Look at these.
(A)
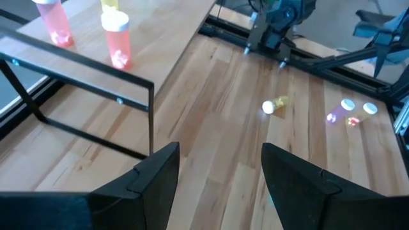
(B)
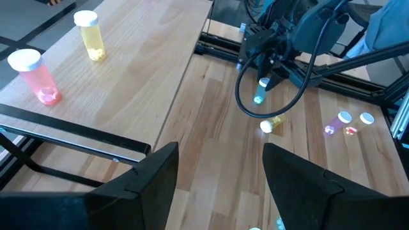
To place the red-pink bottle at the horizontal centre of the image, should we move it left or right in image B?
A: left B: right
B

